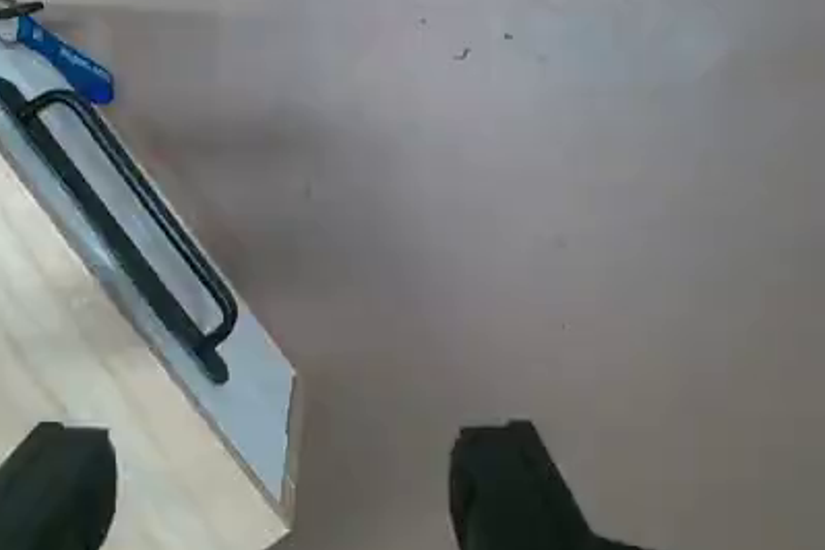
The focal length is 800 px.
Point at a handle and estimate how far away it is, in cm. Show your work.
Position in the image: (25, 110)
Edges: (102, 236), (157, 195)
Span in pixels = √((157 − 102)² + (236 − 195)²) = 69 px
Actual span ≈ 3.7 cm
Depth = focal length × actual span ÷ span in pixels = 800 × 3.7 ÷ 69 = 42.9 cm
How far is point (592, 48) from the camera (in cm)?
57.7
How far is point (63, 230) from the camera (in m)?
0.389
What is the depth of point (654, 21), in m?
0.574
